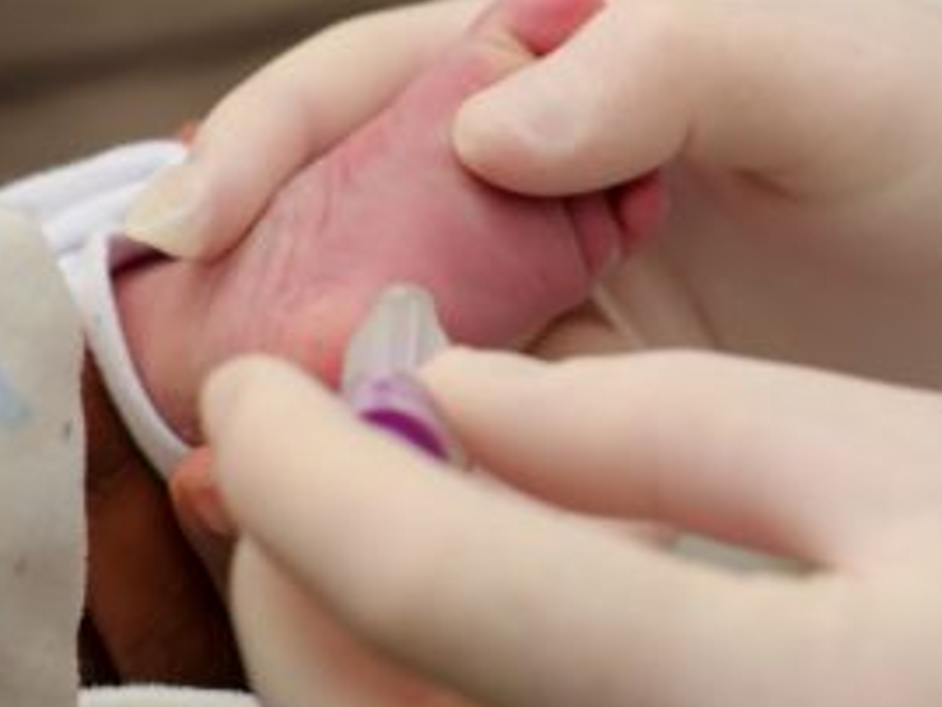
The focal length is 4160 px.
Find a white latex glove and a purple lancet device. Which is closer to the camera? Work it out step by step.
White latex glove: at (814, 190), depth ~ 55.3 cm
Purple lancet device: at (397, 369), depth ~ 48.3 cm
Depths: 48.3 < 55.3
Answer: purple lancet device
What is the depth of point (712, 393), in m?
0.466
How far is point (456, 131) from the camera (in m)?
0.516
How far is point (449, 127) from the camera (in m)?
0.520
